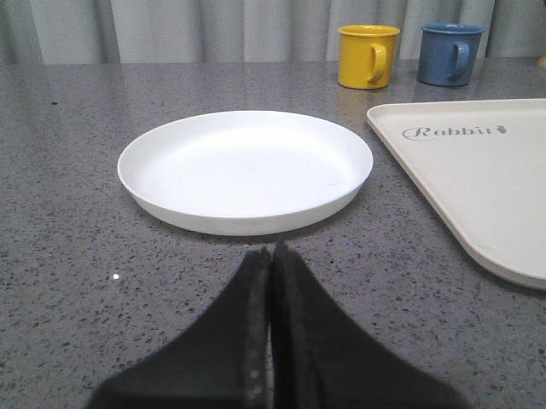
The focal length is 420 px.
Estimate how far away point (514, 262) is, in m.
0.22
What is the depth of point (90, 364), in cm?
17.1
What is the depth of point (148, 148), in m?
0.34
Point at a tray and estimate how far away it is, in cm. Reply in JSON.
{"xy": [234, 172], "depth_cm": 32.7}
